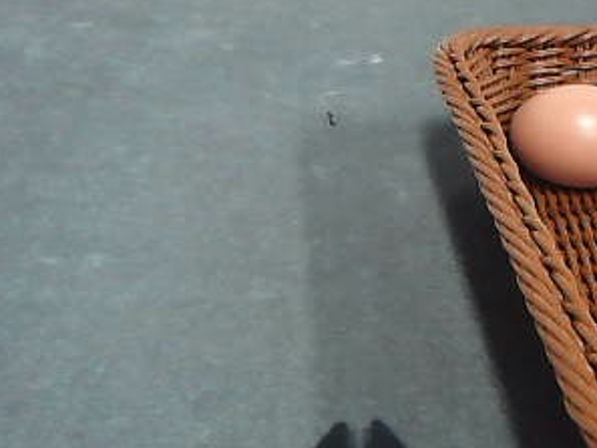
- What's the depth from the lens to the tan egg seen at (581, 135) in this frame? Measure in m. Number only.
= 0.371
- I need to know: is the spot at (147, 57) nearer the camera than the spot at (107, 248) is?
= no
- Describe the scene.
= A brown woven basket sits at the right edge of a grey surface, partly out of view, with a light brown egg inside it. The rest of the surface is mostly bare apart from a few pale scuffs and a small dark speck. Two dark gripper tips show at the bottom edge.
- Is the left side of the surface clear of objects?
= Yes, it's clear.
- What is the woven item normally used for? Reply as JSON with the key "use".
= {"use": "holding or carrying things"}
